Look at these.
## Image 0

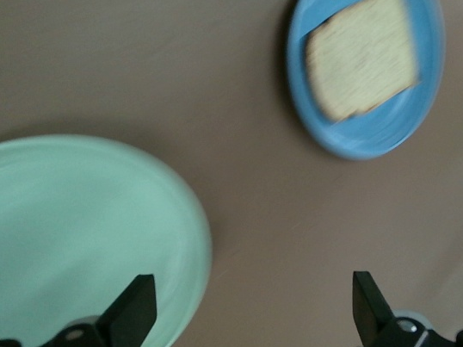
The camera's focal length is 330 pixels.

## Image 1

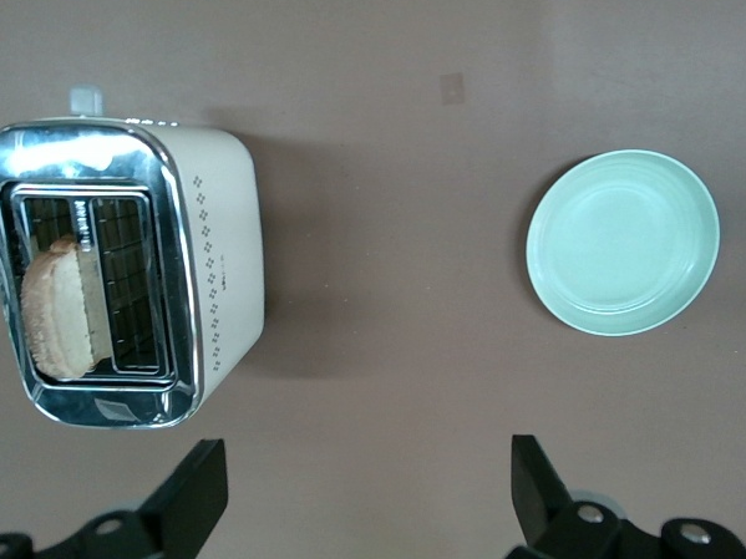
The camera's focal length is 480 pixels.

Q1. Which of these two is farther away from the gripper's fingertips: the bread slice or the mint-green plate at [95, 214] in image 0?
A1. bread slice

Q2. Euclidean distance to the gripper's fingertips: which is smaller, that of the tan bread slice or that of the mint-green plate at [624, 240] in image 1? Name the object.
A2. tan bread slice

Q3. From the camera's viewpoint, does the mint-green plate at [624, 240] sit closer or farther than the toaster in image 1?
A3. farther

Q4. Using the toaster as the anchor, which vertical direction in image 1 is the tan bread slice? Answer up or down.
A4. down

